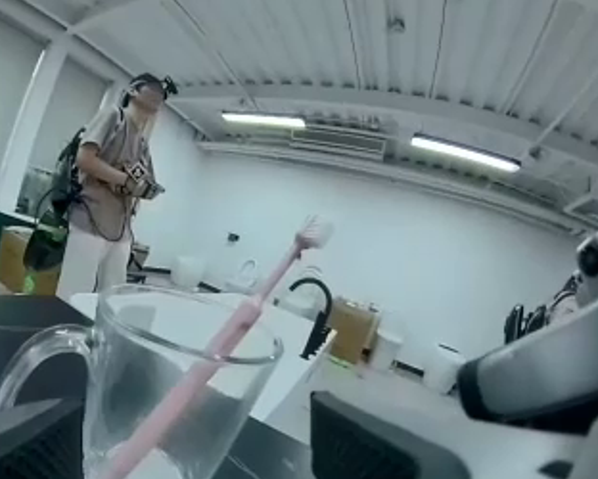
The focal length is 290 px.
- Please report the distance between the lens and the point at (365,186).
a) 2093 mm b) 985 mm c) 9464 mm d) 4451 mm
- d
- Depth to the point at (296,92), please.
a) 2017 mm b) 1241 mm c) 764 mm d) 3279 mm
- d
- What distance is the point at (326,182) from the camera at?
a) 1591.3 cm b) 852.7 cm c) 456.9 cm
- c
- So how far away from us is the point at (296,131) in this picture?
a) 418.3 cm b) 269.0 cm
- a
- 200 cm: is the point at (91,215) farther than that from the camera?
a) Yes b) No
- b
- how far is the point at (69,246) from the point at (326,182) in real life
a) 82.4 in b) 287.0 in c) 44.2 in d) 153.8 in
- d
